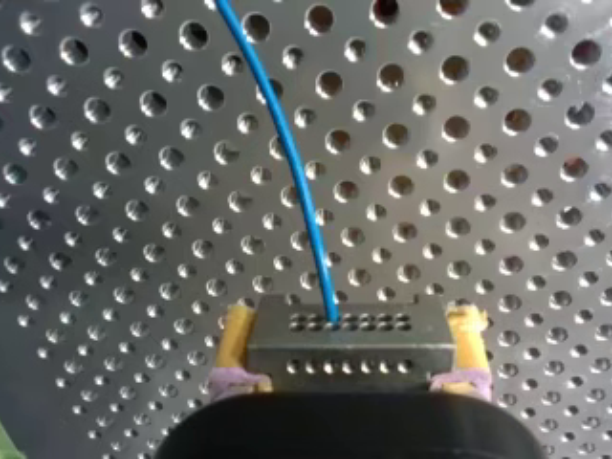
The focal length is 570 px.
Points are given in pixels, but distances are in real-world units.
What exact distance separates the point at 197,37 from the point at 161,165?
48 mm

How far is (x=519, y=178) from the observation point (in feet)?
0.668

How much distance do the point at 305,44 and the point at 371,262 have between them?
0.087 meters

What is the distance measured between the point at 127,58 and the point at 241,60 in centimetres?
3.7

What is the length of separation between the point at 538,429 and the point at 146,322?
192mm

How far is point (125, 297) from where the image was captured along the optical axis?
253 millimetres

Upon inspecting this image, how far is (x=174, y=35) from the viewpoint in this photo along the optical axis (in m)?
0.187

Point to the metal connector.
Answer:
[349,347]

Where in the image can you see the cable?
(306, 201)

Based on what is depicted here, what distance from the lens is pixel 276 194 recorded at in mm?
214

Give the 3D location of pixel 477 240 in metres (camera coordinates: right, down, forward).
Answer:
(0.066, 0.004, 0.217)

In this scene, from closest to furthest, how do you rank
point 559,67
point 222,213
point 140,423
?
point 559,67, point 222,213, point 140,423

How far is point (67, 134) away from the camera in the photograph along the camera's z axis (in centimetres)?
21.0

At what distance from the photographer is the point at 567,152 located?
19.3 cm

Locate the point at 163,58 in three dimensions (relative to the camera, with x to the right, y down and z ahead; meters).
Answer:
(-0.046, -0.055, 0.191)

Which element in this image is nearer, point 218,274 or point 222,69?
point 222,69

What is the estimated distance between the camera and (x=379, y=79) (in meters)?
0.189

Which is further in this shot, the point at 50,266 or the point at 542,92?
the point at 50,266

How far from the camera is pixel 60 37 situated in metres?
0.191
